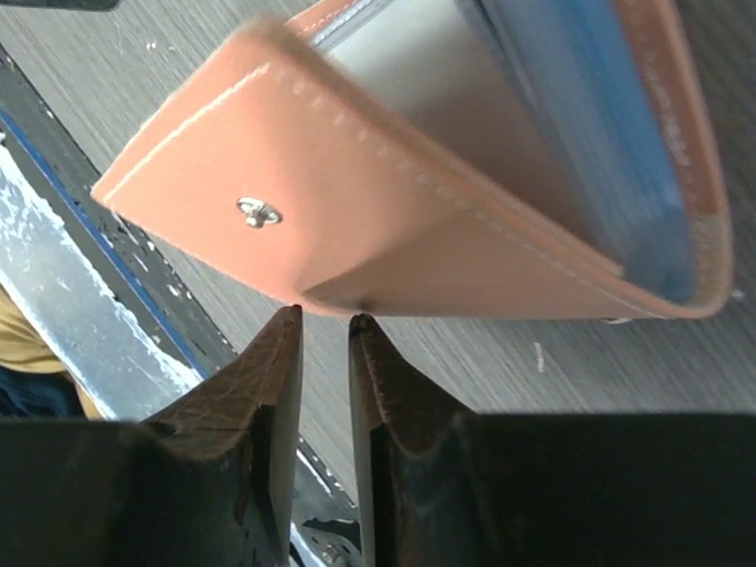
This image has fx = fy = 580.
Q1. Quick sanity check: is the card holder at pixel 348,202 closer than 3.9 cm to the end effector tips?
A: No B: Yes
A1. A: No

